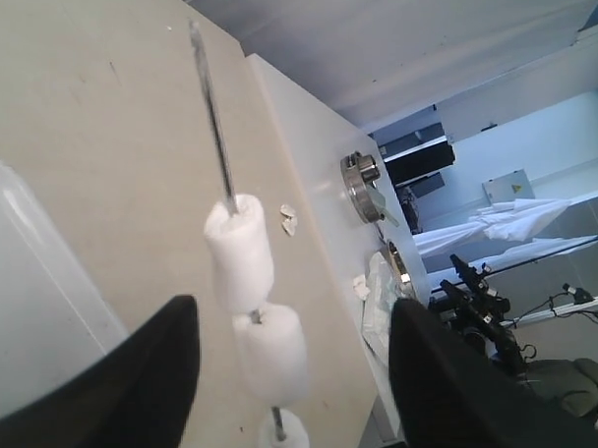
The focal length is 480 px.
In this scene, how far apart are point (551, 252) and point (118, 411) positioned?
4119 mm

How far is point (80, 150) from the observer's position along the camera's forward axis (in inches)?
15.49

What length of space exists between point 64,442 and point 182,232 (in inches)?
17.14

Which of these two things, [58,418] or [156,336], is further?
[156,336]

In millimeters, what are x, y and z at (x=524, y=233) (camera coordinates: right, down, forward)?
(1667, 66, 3636)

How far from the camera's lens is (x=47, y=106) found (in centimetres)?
37.7

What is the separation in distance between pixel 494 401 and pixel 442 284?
1.520m

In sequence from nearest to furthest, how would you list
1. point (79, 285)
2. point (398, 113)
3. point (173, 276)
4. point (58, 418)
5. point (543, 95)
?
1. point (58, 418)
2. point (79, 285)
3. point (173, 276)
4. point (398, 113)
5. point (543, 95)

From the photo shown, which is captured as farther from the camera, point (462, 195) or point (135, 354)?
point (462, 195)

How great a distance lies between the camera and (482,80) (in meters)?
2.187

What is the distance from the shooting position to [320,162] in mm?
1141

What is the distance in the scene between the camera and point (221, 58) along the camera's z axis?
2.607ft

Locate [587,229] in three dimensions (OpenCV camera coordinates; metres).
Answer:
(3.286, 0.056, 5.627)

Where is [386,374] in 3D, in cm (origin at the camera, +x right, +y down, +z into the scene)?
(16.6, 28.7, 94.6)

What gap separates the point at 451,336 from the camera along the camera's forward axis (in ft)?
0.312

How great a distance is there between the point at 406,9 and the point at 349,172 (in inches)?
18.16

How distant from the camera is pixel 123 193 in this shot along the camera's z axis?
1.392ft

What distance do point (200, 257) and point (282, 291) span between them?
0.622 feet

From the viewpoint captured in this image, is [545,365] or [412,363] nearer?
[412,363]

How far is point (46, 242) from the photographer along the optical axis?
32.1 cm

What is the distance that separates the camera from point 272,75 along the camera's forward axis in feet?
3.401

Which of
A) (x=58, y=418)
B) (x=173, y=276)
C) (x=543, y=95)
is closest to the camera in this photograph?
(x=58, y=418)

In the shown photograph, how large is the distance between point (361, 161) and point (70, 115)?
989 mm
